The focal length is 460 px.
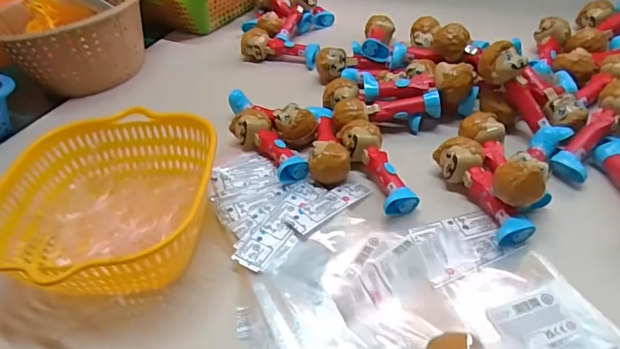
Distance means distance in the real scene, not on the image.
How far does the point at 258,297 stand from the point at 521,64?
0.364 meters

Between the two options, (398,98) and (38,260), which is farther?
(398,98)

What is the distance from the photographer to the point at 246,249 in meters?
0.422

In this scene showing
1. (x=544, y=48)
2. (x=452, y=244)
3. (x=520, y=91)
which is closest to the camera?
(x=452, y=244)

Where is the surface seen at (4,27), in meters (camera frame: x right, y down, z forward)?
(-0.473, -0.228, 0.716)

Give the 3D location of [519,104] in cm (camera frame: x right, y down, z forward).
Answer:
(22.8, -7.6, 50.3)

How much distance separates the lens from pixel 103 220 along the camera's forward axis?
0.470 metres

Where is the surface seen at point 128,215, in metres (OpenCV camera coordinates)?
(-0.184, 0.041, 0.467)

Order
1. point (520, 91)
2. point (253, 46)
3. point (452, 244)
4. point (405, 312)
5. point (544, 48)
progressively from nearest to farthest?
point (405, 312), point (452, 244), point (520, 91), point (544, 48), point (253, 46)

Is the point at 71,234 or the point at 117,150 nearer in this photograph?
the point at 71,234

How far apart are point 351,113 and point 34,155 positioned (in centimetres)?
33.6

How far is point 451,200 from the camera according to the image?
18.17 inches

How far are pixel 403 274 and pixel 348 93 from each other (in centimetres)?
25.0

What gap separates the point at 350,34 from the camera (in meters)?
0.799

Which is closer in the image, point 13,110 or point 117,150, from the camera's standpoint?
point 117,150

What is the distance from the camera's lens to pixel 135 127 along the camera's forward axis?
1.630 feet

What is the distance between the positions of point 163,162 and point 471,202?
32.8 centimetres

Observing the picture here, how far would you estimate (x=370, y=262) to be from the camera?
40.7 centimetres

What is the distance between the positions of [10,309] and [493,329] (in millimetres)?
415

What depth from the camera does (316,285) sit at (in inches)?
15.59

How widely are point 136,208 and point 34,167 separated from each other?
10.8 centimetres

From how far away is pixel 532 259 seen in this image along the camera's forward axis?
399 mm

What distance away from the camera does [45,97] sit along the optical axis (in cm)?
75.7
